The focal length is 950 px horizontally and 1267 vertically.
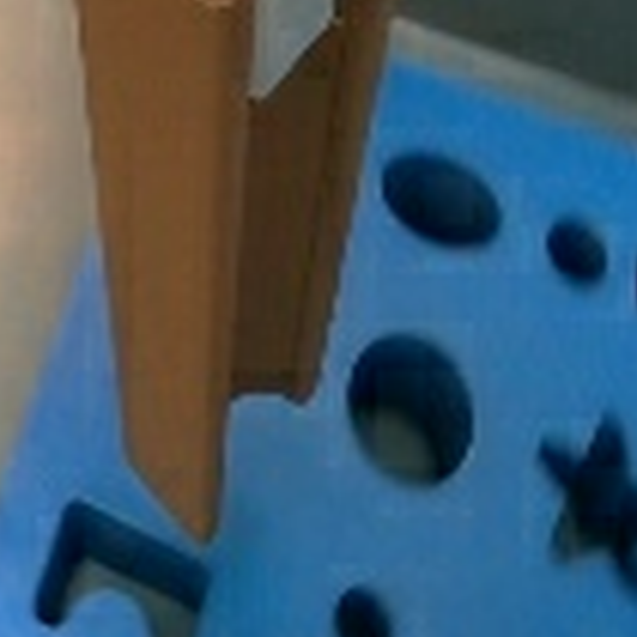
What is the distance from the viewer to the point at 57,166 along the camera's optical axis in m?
0.408

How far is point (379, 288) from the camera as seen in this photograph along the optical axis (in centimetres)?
35.2

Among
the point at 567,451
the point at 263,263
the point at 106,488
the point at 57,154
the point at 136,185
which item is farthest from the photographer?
the point at 57,154

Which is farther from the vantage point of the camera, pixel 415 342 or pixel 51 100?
pixel 51 100

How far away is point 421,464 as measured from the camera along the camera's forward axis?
378mm

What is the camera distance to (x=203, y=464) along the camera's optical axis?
19.6 cm

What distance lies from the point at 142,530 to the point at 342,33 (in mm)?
186

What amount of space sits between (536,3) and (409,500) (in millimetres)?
204

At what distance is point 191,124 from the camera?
0.129 meters

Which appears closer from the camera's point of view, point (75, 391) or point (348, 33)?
point (348, 33)

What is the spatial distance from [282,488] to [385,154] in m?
0.110

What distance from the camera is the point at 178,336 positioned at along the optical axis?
168 millimetres

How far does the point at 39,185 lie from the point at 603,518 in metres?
0.244

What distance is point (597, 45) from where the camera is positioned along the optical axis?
0.448 meters

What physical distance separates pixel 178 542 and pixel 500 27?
250 millimetres

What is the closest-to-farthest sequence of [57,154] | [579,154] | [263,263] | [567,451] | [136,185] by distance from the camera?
[136,185] → [263,263] → [567,451] → [579,154] → [57,154]

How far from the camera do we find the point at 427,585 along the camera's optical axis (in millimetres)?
317

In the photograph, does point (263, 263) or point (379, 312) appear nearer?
point (263, 263)

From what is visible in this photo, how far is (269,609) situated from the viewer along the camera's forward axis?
1.007ft

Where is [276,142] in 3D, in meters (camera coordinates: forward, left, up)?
(0.170, 0.008, 0.024)

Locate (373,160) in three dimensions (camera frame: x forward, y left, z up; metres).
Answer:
(0.371, -0.020, 0.046)

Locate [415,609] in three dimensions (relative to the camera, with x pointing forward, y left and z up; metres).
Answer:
(0.314, -0.029, -0.068)

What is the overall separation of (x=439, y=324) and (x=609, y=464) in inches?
2.62
